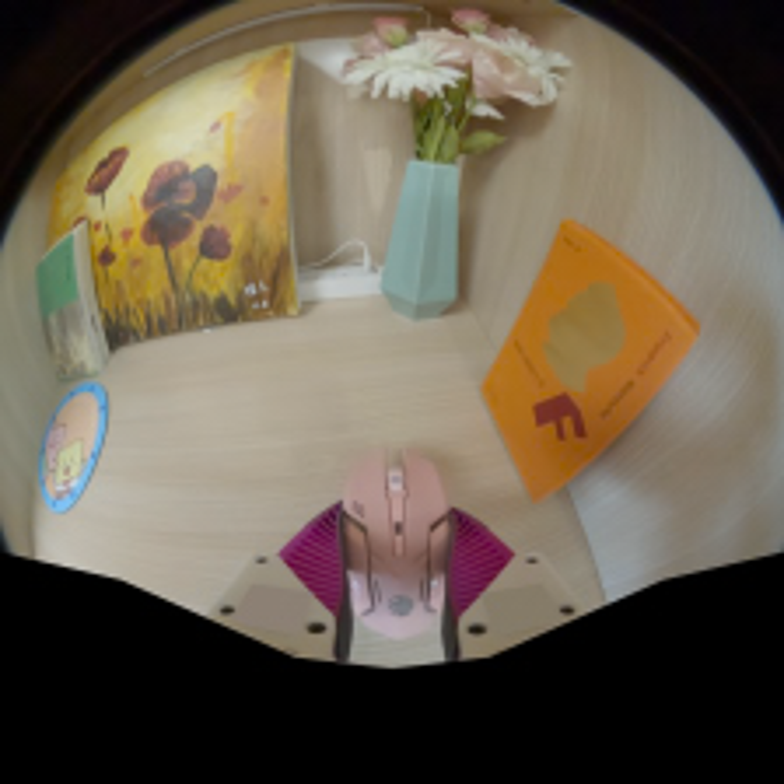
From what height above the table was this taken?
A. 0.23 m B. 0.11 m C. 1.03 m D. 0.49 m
A
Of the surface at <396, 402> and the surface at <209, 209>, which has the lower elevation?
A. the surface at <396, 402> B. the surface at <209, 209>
A
